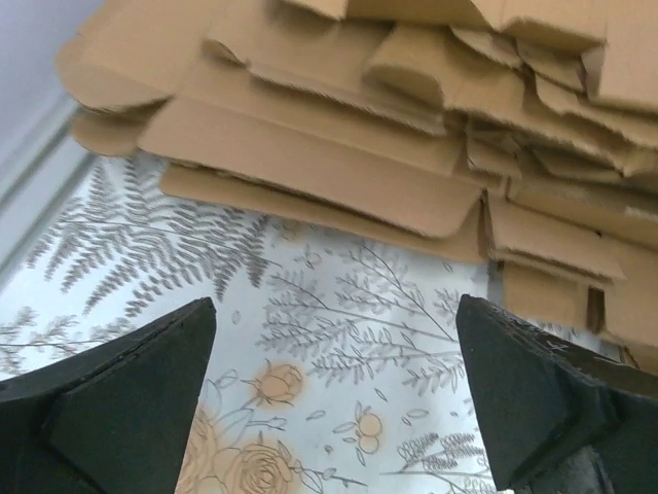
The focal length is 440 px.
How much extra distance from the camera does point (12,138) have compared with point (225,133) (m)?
approx. 0.055m

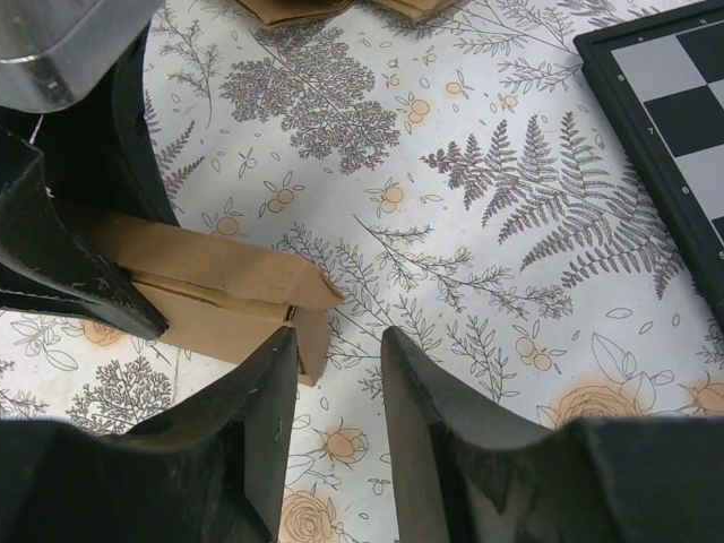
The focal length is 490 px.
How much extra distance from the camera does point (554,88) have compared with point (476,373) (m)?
approx. 0.053m

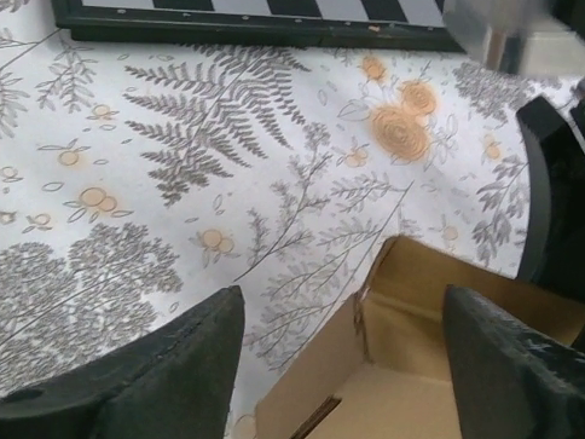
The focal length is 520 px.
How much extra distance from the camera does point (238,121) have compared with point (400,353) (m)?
approx. 0.152m

